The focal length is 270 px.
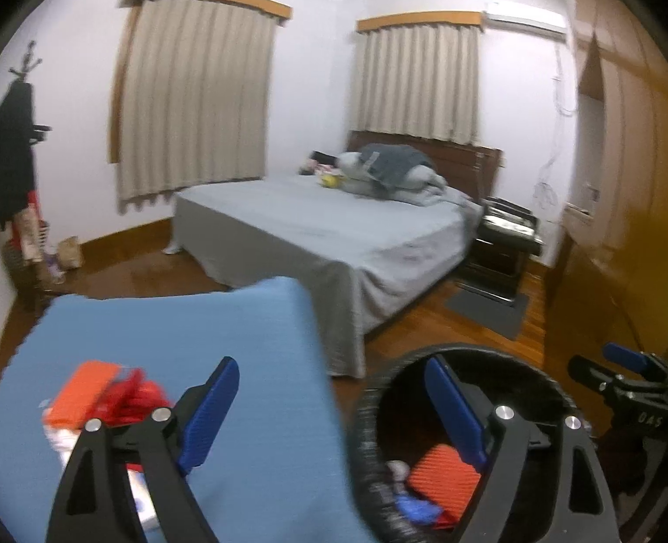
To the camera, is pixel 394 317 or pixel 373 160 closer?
pixel 394 317

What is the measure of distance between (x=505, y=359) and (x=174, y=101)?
2.693 metres

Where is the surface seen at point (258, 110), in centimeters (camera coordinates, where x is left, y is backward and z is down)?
(77.3, -235.2, -168.3)

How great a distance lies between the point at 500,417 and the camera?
6.2 centimetres

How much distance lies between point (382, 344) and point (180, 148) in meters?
2.297

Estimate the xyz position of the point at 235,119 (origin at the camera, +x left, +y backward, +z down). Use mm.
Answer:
(967, -2227, -1517)

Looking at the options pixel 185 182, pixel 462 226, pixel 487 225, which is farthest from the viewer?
pixel 185 182

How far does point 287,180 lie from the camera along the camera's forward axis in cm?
225.7

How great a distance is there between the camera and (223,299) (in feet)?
1.530

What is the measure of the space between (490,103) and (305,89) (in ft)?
6.799

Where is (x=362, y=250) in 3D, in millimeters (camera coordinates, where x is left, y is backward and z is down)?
(-95, -888, -69)

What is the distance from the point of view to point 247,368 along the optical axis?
12.86 inches

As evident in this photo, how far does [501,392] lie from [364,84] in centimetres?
321.9

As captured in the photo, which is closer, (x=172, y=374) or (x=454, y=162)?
(x=172, y=374)

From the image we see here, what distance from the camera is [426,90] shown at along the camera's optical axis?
213.7 cm

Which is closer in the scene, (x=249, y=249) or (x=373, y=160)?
(x=249, y=249)

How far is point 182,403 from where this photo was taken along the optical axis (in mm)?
73

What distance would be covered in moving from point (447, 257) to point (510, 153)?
4.583 feet

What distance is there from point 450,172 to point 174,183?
2.579 meters

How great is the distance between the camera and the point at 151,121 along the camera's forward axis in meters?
1.619

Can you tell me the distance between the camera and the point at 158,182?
6.303ft

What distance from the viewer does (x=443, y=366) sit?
96 millimetres

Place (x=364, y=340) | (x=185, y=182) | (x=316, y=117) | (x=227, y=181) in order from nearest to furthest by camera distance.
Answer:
(x=364, y=340) → (x=185, y=182) → (x=227, y=181) → (x=316, y=117)
